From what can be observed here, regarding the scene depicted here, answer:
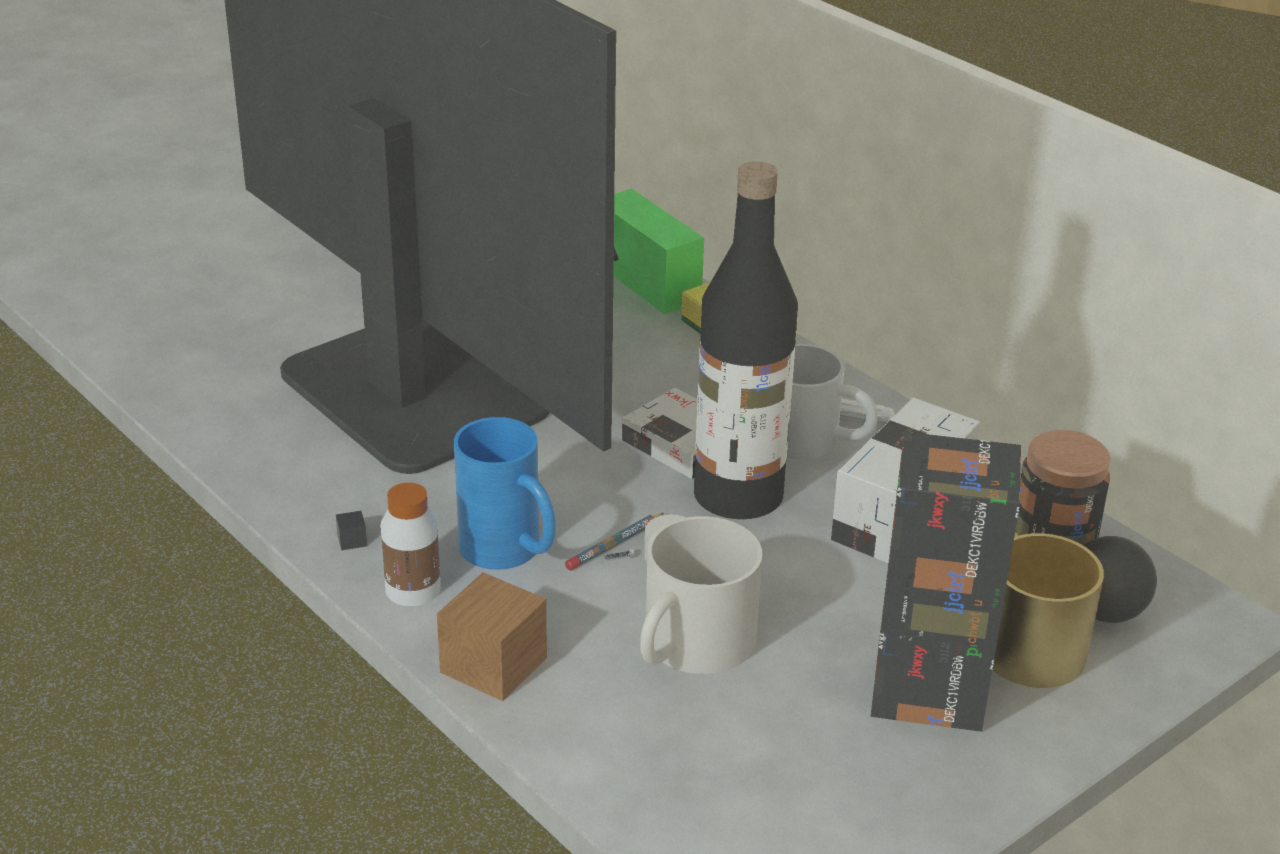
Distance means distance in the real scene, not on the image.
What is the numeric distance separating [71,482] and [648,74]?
4.016 feet

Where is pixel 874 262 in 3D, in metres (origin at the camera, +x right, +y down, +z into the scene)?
(0.276, -0.193, 2.190)

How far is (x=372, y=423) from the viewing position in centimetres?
163.0

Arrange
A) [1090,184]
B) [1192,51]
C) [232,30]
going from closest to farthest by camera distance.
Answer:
1. [232,30]
2. [1090,184]
3. [1192,51]

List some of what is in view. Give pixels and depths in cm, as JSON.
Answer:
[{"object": "box", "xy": [946, 579], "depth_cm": 126.7}, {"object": "ball", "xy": [1123, 578], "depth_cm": 139.9}]

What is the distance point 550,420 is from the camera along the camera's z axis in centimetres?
165.7

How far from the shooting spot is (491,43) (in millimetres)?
1380

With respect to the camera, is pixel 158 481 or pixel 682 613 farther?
pixel 158 481

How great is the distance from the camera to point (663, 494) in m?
1.57

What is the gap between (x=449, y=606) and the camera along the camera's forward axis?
4.443ft

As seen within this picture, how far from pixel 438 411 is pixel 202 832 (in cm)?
97.6

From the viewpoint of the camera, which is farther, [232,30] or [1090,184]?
[1090,184]

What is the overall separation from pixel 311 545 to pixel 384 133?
0.34 m

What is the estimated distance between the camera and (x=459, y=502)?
146.5cm

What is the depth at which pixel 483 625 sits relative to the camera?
1338mm

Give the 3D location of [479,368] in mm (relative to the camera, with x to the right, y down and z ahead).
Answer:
(-147, -54, 1707)

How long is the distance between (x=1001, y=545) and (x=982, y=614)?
2.40 inches

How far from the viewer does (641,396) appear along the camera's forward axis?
1.69 m
